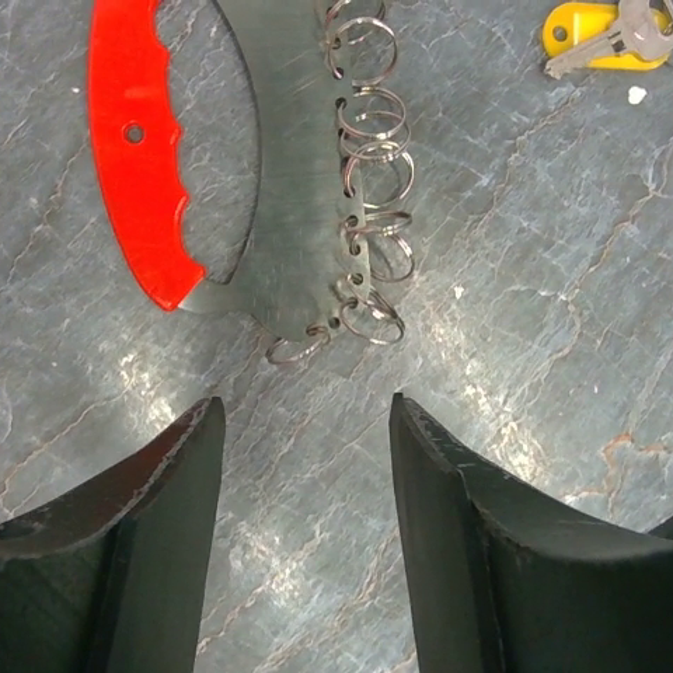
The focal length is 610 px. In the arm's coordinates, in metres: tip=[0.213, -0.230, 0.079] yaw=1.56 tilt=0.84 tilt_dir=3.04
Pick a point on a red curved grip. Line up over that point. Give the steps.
Red curved grip: at (145, 195)
Spot straight below the gripper: (288, 380)
Error right in the image ≈ -0.049 m
Error up in the image ≈ 0.063 m
Image right, in the arm's axes = (cos(yaw), sin(yaw)) = (cos(1.56), sin(1.56)) = (0.011, 1.000)
Image up, in the arm's axes = (-sin(yaw), cos(yaw)) = (-1.000, 0.011)
Move = error right × image right + error up × image up = -0.049 × (0.011, 1.000) + 0.063 × (-1.000, 0.011) = (-0.064, -0.048) m
Target = tip + move = (0.213, -0.230) + (-0.064, -0.048) = (0.149, -0.278) m
Length of the move = √((-0.064)² + (-0.048)²) = 0.080 m
Lined up already (within 0.02 m)? 0.080 ≥ 0.02, so no
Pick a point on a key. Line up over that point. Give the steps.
Key: at (633, 34)
Spot straight below the gripper: (288, 380)
Error right in the image ≈ 0.125 m
Error up in the image ≈ 0.124 m
Image right, in the arm's axes = (cos(yaw), sin(yaw)) = (cos(1.56), sin(1.56)) = (0.011, 1.000)
Image up, in the arm's axes = (-sin(yaw), cos(yaw)) = (-1.000, 0.011)
Move = error right × image right + error up × image up = 0.125 × (0.011, 1.000) + 0.124 × (-1.000, 0.011) = (-0.123, 0.126) m
Target = tip + move = (0.213, -0.230) + (-0.123, 0.126) = (0.090, -0.104) m
Length of the move = √((-0.123)² + 0.126²) = 0.176 m
Lined up already (within 0.02 m)? 0.176 ≥ 0.02, so no
